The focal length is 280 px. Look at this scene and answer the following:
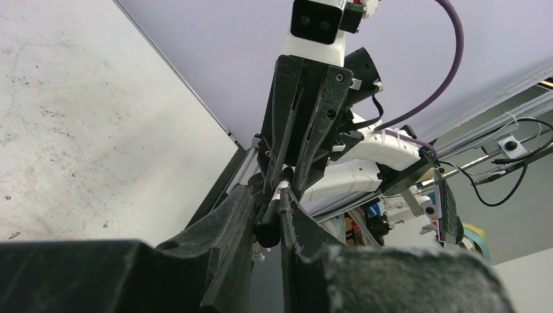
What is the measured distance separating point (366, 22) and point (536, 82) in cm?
44.1

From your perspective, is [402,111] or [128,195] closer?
[128,195]

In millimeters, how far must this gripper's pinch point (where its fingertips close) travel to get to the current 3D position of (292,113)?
102

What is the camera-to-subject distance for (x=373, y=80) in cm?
32.3

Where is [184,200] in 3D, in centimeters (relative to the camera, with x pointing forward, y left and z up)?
(52.9, 16.9, -7.6)

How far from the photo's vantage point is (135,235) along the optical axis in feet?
1.357

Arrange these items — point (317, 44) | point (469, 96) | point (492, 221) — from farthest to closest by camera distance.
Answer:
1. point (492, 221)
2. point (469, 96)
3. point (317, 44)

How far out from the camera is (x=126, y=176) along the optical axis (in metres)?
0.452

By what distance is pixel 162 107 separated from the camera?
24.10 inches

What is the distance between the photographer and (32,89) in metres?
0.398

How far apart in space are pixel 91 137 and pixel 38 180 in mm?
108

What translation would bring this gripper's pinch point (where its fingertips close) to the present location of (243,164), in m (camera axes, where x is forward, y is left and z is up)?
(0.610, 0.079, 0.005)

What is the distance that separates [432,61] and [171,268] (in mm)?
812

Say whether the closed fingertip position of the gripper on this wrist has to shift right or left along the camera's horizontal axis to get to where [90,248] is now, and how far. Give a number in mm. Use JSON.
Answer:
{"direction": "left", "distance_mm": 18}

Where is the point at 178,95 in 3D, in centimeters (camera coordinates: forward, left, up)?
(68.4, 23.5, 15.7)

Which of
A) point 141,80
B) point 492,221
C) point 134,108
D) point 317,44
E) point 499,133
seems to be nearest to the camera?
point 317,44

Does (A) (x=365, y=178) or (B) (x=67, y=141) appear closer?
(B) (x=67, y=141)

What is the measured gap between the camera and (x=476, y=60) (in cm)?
68.0

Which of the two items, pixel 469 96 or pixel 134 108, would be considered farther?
pixel 469 96

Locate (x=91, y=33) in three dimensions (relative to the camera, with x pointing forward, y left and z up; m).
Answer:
(0.551, 0.362, 0.250)

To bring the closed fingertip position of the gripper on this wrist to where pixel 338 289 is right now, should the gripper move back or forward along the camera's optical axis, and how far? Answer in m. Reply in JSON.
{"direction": "back", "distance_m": 0.118}

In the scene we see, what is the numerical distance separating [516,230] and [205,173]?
275.1cm

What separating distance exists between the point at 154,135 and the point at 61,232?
0.254 meters

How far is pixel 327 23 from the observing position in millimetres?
237

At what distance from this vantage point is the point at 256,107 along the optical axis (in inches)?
32.06

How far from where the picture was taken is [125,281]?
1.25 inches

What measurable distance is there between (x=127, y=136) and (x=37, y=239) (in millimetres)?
222
